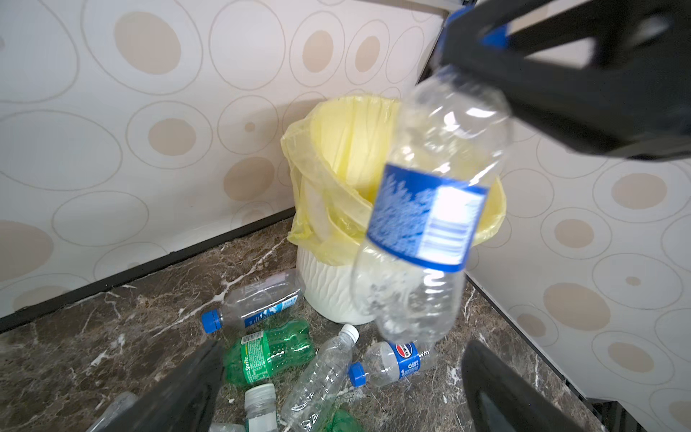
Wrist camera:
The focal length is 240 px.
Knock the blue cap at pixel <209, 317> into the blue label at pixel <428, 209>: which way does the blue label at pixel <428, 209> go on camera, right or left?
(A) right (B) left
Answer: (A) right
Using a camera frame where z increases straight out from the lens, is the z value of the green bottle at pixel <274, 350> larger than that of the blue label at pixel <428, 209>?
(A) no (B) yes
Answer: (B) yes
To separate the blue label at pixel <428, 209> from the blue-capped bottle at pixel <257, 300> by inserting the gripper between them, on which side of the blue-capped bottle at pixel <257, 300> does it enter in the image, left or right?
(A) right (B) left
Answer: (A) right
